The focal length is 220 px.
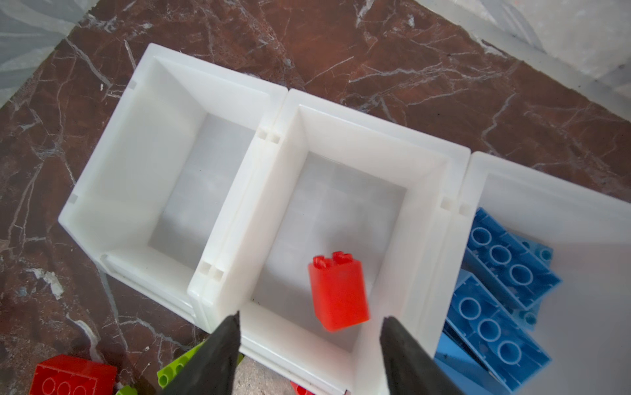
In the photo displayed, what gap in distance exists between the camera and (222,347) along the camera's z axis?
7.5cm

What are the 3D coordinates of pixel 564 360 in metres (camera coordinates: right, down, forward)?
(0.183, 0.107, 0.157)

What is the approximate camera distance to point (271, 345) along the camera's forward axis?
0.158 m

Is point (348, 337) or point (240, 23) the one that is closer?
point (348, 337)

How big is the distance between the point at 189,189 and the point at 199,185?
0.040 ft

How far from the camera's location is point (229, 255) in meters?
0.138

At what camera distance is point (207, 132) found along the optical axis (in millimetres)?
241

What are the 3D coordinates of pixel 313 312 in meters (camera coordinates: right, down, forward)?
(0.006, 0.094, 0.197)

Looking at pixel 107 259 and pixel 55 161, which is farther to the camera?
pixel 55 161

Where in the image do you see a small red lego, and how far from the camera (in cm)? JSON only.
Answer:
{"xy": [339, 294], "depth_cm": 15.2}

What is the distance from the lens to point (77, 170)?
0.257 m

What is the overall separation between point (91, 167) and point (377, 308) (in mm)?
232

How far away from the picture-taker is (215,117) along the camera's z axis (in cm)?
24.2

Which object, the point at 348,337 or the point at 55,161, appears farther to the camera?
the point at 55,161

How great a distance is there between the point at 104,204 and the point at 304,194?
0.530ft

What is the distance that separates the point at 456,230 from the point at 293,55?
229mm

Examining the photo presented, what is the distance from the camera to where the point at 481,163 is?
13.0 cm

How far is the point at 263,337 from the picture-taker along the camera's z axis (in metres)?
0.161
